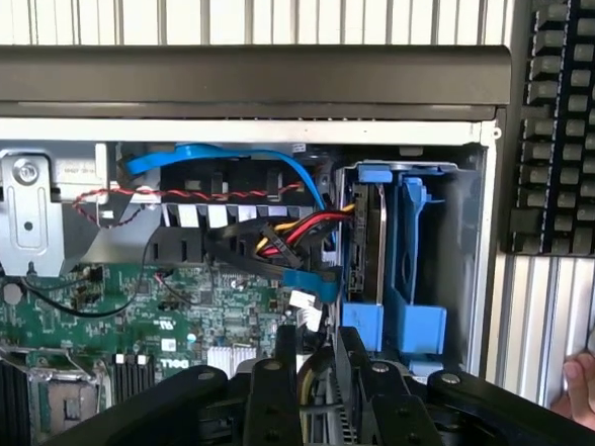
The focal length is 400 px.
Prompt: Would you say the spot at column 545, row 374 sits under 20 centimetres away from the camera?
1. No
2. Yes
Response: 1.

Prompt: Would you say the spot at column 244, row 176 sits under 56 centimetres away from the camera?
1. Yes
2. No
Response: 1.

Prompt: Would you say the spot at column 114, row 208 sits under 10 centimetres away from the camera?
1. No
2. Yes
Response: 1.

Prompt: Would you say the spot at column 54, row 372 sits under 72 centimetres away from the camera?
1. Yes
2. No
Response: 1.

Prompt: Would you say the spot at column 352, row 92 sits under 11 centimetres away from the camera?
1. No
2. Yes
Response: 1.

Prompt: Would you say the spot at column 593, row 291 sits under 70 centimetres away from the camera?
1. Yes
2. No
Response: 1.

